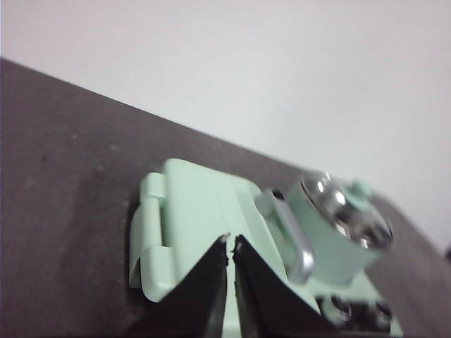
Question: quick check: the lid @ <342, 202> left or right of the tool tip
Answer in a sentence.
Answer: To reach the lid @ <342, 202>, the hand has to go right.

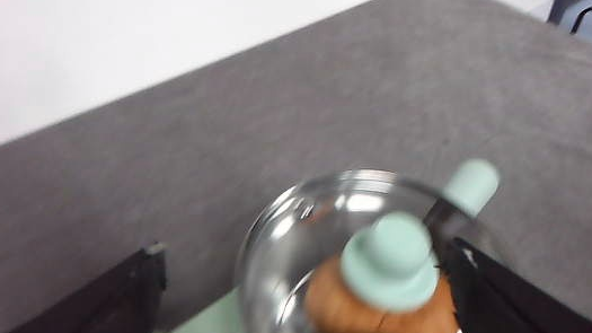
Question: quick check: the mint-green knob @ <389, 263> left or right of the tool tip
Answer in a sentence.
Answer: To reach the mint-green knob @ <389, 263>, the hand has to go right.

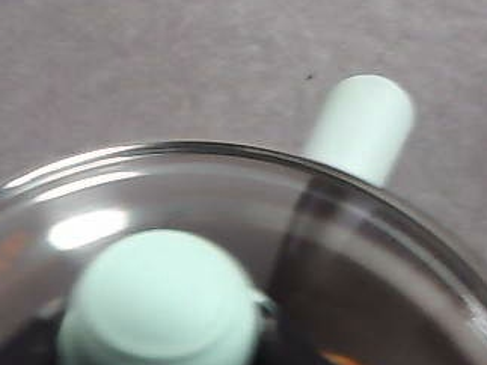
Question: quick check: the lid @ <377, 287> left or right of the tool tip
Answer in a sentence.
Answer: To reach the lid @ <377, 287>, the hand has to go right.

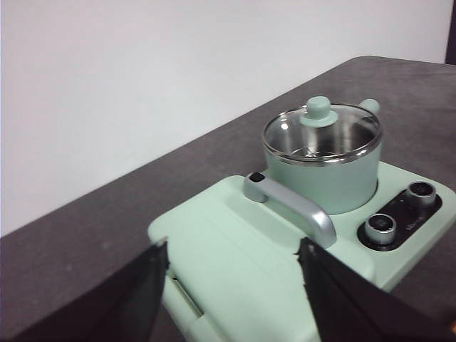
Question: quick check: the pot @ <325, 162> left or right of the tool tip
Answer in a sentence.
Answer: To reach the pot @ <325, 162>, the hand has to go right.

